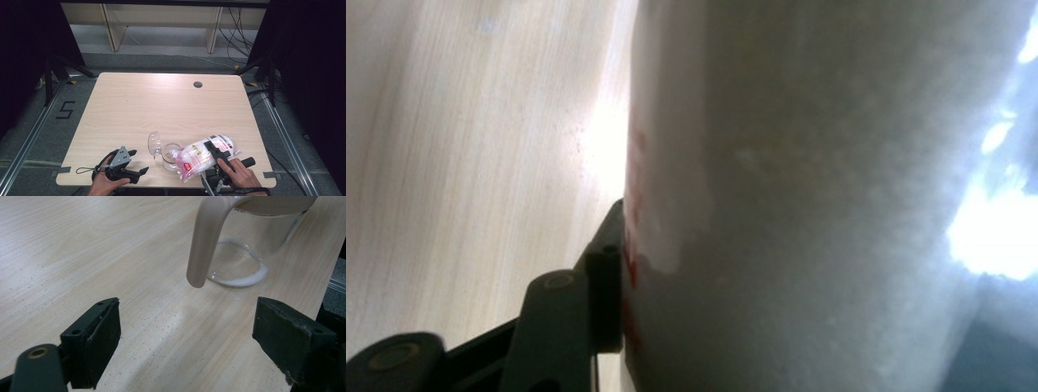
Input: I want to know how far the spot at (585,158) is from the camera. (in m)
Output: 0.243 metres.
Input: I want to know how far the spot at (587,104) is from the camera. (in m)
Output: 0.233 metres.
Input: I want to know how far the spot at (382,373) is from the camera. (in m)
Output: 0.054 metres.
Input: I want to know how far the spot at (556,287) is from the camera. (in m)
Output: 0.075 metres.
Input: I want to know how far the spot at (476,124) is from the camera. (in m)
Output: 0.163 metres.
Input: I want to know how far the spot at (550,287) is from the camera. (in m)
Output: 0.075 metres.
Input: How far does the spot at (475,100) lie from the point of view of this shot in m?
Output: 0.160 metres.
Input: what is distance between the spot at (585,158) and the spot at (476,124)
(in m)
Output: 0.085 metres.
